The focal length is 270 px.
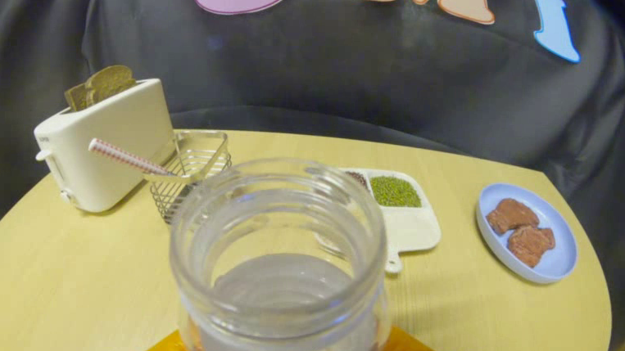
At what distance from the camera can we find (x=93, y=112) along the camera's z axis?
26.0 centimetres

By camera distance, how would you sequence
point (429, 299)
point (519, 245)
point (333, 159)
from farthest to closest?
point (333, 159)
point (519, 245)
point (429, 299)

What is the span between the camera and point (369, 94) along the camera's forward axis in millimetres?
588

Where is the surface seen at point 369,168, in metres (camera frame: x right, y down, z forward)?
(0.087, -0.013, 0.408)

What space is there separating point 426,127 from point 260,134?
1.247 feet

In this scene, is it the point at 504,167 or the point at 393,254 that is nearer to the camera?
the point at 393,254

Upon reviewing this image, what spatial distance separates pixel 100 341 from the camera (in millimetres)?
151

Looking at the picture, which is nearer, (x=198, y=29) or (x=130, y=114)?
(x=130, y=114)

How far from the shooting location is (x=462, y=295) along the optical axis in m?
0.224

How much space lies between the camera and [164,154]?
0.437 meters

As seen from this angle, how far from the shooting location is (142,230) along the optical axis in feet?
0.948

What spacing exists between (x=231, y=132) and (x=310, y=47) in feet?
0.950

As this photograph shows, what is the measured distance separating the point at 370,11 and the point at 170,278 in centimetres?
64.5

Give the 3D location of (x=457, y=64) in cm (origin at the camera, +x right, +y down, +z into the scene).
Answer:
(32.1, -29.2, 48.4)

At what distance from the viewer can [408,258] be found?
267mm

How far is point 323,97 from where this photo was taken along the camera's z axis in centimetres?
62.2

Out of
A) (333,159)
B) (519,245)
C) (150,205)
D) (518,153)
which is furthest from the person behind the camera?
(518,153)

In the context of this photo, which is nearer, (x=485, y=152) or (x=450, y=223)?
(x=450, y=223)

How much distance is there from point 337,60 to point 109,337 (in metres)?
0.677

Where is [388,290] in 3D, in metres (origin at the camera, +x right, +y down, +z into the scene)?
(0.077, 0.126, 0.233)

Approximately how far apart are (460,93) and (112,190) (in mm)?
701

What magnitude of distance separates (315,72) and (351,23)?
6.43 inches

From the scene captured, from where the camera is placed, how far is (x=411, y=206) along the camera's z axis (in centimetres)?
31.5
